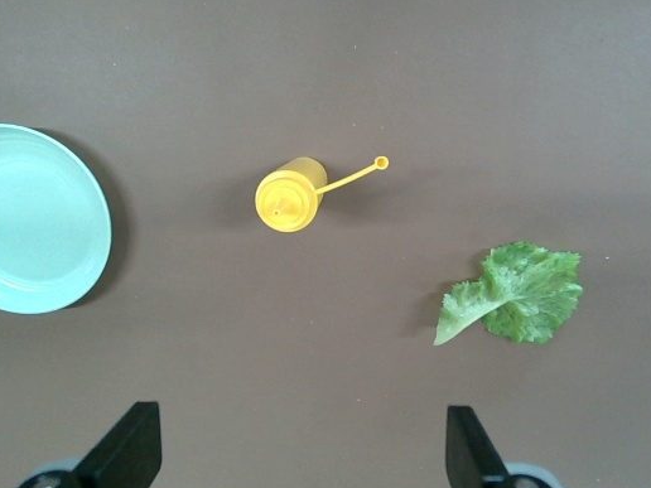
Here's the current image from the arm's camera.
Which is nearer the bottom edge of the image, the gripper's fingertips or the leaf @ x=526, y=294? the gripper's fingertips
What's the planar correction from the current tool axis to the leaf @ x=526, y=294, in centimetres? 20.9 cm to the right and 3.8 cm down
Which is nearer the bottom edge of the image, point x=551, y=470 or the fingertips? point x=551, y=470
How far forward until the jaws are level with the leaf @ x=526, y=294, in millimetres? 340 mm
